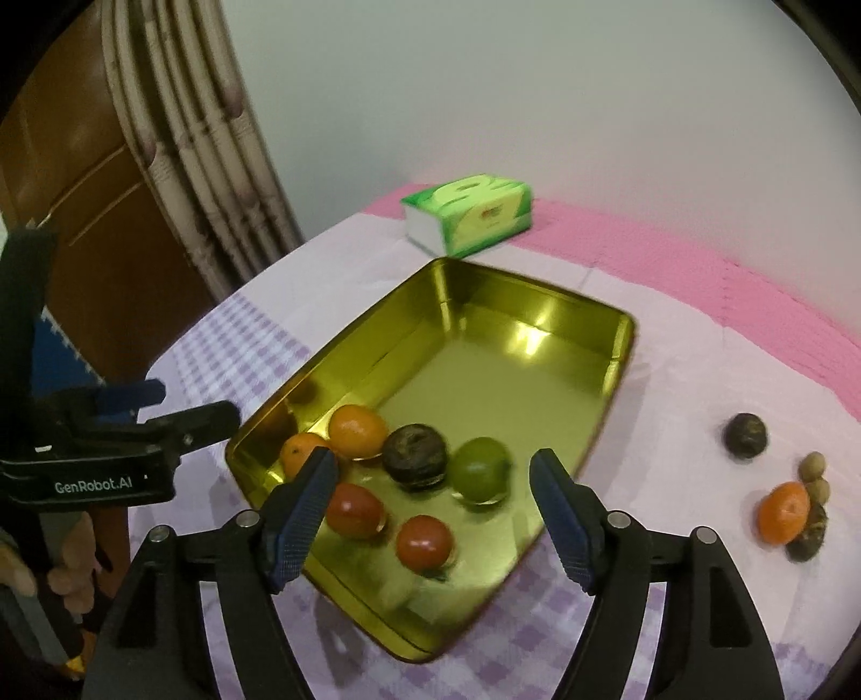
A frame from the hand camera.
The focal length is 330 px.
For the green tissue box versus the green fruit at <480, 470>, the deeper object is the green tissue box.
Measured from the camera, the closer of the dark brown fruit at <415, 455> and the gold metal tray is the dark brown fruit.
The distance of the green tissue box at <468, 213> from the gold metal tray at <538, 302> is about 14.8 cm.
The dark brown fruit at <415, 455> has a width of 4.0 cm.
The actual distance between the green fruit at <480, 470> and the dark brown fruit at <415, 455> is close to 4.1 cm.
